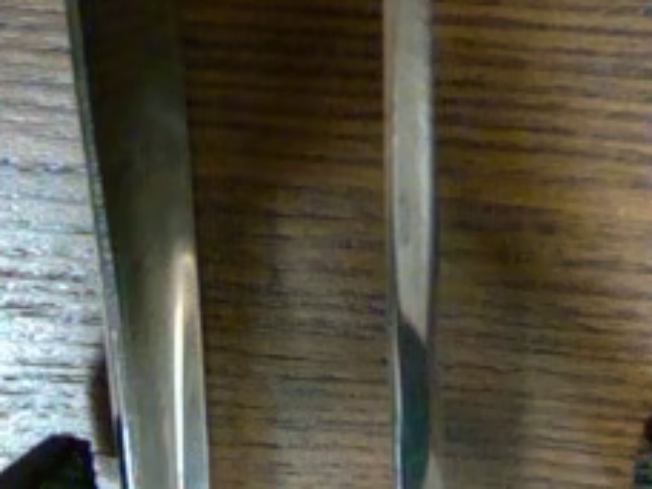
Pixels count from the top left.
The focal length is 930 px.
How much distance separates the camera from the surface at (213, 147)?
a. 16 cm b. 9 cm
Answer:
b
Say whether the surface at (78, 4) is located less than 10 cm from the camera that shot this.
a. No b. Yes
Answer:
b
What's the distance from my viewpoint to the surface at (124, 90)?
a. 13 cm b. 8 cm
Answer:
b
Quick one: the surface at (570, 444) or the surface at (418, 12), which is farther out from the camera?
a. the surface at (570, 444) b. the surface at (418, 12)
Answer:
a
